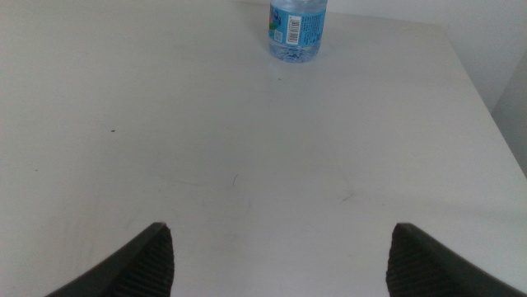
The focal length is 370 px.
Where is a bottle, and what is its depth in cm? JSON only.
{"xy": [297, 16], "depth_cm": 43.5}
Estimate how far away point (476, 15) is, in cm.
57.6
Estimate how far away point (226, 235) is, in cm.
27.2
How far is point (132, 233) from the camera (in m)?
0.27
